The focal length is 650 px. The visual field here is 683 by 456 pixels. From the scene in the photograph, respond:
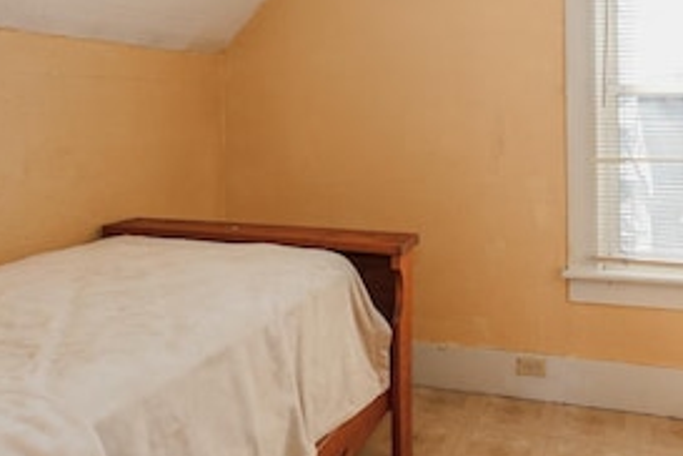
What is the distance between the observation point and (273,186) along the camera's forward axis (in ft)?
9.96

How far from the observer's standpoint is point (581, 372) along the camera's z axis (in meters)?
2.54

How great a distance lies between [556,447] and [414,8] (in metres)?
1.73

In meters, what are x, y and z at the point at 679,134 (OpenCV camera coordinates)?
(1.27, -0.35, 2.25)

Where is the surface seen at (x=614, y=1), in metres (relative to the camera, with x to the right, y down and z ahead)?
(1.05, -0.86, 2.24)

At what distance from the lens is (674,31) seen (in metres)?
2.17

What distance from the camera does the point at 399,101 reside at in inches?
106

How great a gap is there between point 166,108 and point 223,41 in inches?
16.9

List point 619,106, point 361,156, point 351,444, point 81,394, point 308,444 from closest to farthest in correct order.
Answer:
point 81,394
point 308,444
point 351,444
point 619,106
point 361,156

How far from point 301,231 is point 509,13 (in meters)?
1.18

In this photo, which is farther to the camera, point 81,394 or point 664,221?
point 664,221

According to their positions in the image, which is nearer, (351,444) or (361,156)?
(351,444)

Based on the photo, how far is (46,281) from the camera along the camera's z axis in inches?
73.7

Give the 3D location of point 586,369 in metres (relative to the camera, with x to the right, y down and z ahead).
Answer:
(0.96, 0.53, 2.53)

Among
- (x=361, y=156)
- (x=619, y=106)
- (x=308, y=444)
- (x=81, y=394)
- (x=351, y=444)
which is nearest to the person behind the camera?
(x=81, y=394)

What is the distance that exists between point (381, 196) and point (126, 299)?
1.34m

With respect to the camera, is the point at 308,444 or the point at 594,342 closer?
the point at 308,444

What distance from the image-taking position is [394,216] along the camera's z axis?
9.12ft

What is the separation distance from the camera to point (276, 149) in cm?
300

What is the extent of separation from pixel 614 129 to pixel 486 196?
1.88ft

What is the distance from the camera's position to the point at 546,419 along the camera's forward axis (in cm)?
249

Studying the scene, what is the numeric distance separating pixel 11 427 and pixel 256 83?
2140 mm

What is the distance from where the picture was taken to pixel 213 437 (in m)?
1.36
